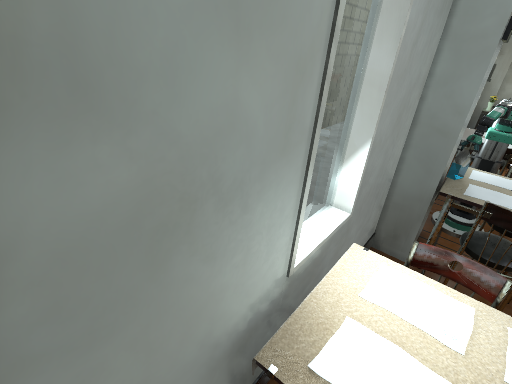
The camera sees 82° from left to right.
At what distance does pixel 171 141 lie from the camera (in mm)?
513

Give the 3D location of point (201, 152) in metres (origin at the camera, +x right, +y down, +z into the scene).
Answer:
(-0.108, -0.078, 0.580)

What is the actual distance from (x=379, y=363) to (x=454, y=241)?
8.214 feet

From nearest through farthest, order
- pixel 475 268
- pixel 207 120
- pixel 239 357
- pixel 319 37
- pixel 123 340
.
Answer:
pixel 207 120
pixel 123 340
pixel 319 37
pixel 239 357
pixel 475 268

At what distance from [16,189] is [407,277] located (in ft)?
4.42

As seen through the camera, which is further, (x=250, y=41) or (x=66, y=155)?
(x=250, y=41)

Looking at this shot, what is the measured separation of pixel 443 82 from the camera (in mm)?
1944

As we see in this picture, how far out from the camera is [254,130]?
2.264ft

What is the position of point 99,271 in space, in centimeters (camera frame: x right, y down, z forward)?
(-26.4, 13.4, 49.4)

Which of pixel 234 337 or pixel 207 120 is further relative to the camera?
pixel 234 337

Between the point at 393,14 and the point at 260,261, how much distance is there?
1152 millimetres

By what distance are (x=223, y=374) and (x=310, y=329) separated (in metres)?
0.38

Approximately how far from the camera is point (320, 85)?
0.86 m

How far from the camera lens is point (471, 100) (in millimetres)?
1883

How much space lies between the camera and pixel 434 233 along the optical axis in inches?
89.92

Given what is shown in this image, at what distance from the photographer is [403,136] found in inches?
82.26

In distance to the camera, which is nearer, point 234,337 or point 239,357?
point 234,337

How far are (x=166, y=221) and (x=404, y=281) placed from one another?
1.08 meters

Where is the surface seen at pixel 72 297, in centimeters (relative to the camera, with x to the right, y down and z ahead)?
(-29.5, 17.0, 47.1)

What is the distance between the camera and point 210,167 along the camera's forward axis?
0.62 metres

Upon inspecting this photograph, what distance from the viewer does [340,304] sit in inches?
43.07

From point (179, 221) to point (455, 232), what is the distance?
3177mm

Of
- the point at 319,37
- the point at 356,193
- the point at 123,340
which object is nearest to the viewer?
the point at 123,340
